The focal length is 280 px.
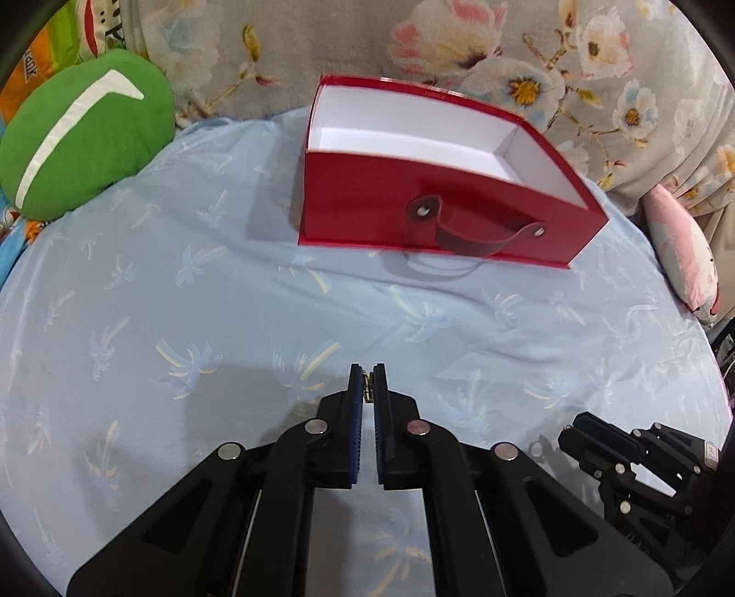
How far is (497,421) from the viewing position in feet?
0.531

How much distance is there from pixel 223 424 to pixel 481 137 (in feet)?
1.634

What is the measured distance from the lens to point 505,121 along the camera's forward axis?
0.353m

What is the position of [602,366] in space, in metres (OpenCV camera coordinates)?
(0.235, 0.068, 0.204)

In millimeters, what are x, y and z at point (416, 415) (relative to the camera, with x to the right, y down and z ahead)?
(16, 39, 87)

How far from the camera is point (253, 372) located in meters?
0.160

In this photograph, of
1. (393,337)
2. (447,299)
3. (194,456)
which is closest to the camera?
(194,456)

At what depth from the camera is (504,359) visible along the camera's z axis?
19.5 cm

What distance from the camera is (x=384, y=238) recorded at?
0.247 meters

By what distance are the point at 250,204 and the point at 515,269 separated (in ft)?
0.937

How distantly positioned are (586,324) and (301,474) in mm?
312

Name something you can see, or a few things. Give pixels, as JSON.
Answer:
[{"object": "open red box", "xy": [441, 216]}, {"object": "small gold earring", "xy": [366, 388]}, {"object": "green cushion", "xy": [83, 138]}, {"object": "pink pillow", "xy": [685, 257]}]

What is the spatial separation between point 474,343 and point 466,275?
0.241 feet

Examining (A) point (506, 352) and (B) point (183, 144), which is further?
(B) point (183, 144)

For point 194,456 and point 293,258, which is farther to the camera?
point 293,258

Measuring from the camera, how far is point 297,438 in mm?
73

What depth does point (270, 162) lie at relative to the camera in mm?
314

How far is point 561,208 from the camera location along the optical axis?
0.214 metres
